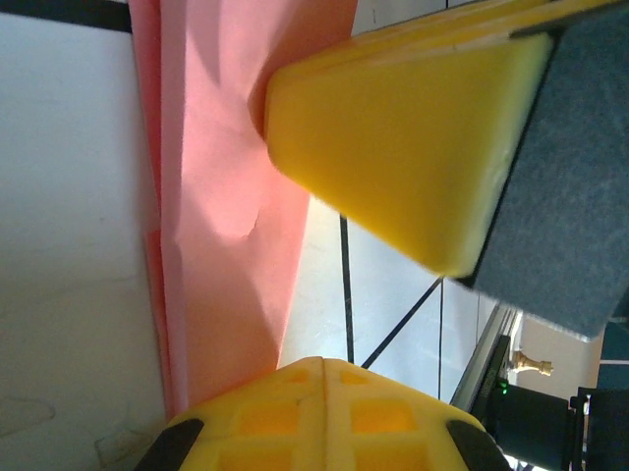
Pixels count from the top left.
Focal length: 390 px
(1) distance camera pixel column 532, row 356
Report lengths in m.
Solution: 0.641 m
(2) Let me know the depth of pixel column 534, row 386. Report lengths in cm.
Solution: 65.1 cm
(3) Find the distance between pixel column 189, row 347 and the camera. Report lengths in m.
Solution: 0.069 m
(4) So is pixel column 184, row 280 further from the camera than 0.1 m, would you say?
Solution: no
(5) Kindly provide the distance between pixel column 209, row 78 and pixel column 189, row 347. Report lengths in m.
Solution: 0.046 m
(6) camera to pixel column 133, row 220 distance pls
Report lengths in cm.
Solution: 6.0 cm
